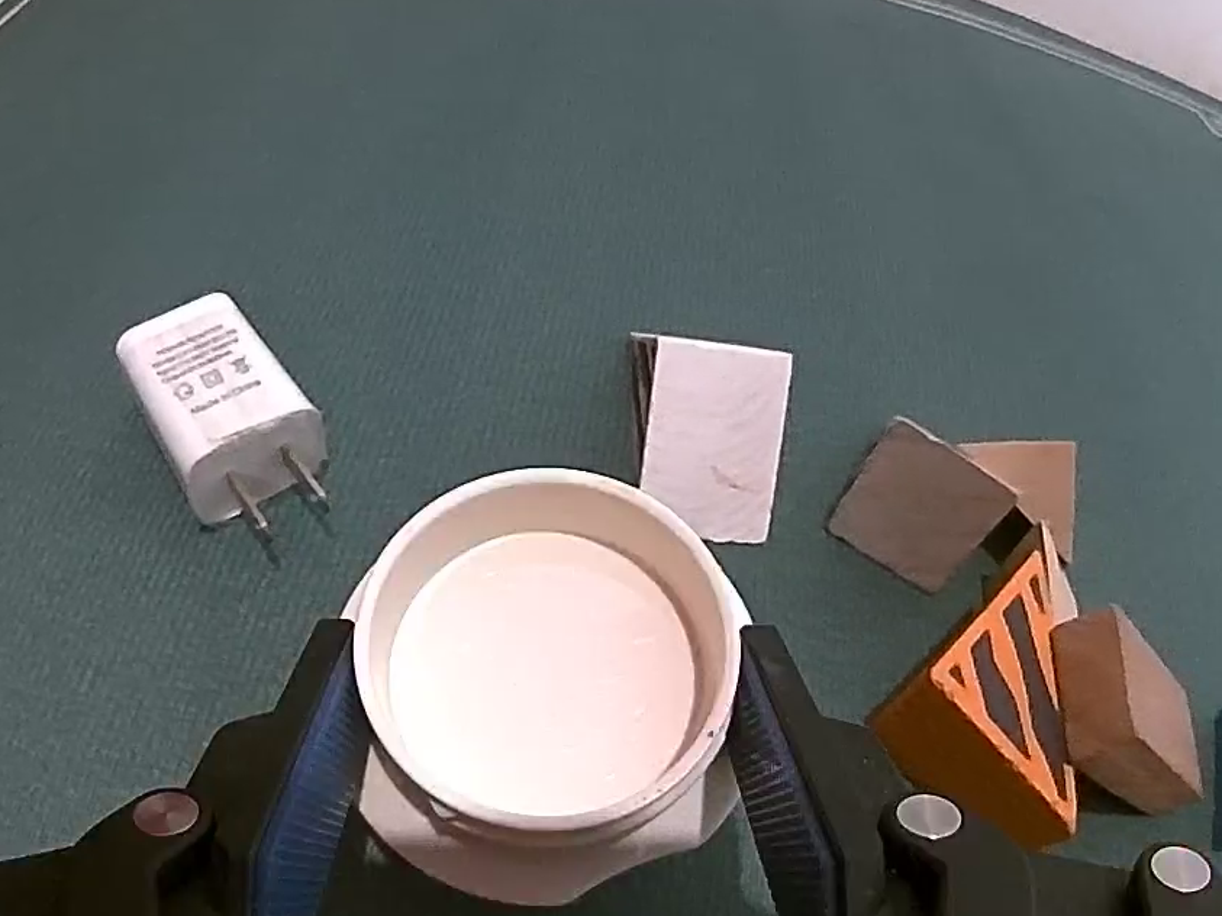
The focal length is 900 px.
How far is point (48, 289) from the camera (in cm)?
21.0
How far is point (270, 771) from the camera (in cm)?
8.3
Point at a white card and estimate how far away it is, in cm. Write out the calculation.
Position in the image: (721, 399)
Endpoints: (644, 432), (781, 451)
Apparent span = sqrt((781 - 644)^2 + (451 - 432)^2) = 138 px
Real span: about 3.0 cm
Depth = focal length * real span / apparent span = 900 * 3.0 / 138 = 19.6 cm
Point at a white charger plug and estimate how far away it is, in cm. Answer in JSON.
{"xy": [237, 431], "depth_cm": 16.3}
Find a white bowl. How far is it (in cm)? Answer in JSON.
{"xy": [542, 628], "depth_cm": 11.7}
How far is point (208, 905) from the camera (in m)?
0.067
